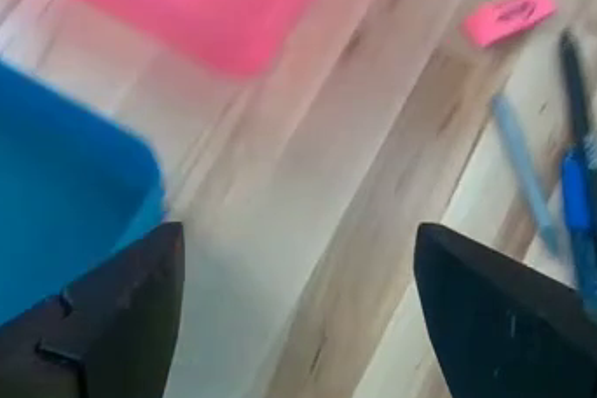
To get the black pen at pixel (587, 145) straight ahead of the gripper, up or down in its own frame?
down
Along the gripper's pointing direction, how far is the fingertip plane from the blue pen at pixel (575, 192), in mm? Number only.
163
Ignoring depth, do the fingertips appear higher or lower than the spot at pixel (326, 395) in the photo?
Higher.
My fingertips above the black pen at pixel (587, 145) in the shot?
Nope.
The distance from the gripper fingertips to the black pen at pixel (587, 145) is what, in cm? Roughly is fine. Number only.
24
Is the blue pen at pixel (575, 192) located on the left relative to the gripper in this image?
Nope.
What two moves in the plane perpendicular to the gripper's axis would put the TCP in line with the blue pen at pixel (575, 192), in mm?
right by 148 and down by 60
